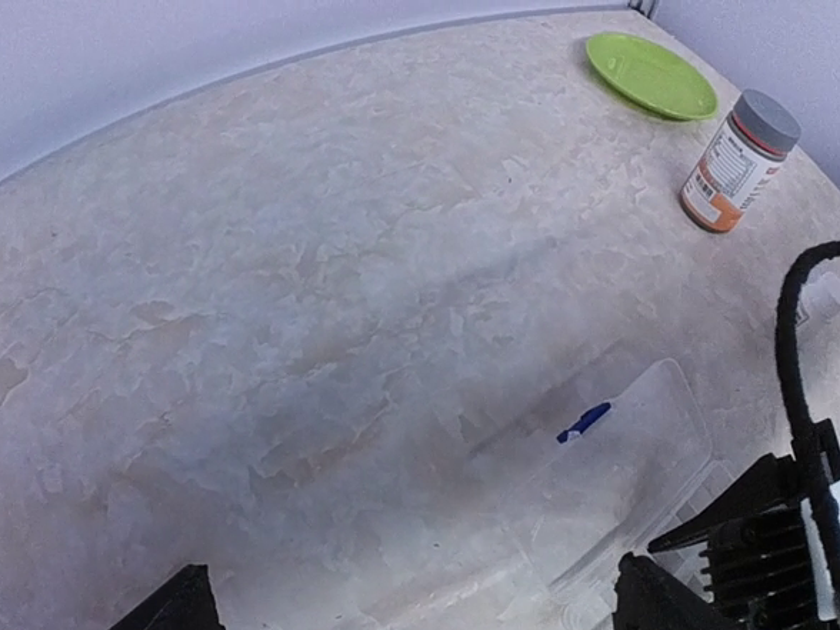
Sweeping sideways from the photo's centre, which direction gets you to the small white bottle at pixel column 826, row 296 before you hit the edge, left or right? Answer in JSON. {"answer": "right"}
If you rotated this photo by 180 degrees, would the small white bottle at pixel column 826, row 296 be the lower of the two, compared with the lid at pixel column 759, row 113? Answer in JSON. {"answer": "no"}
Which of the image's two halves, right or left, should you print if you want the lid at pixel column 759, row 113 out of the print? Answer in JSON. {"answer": "left"}
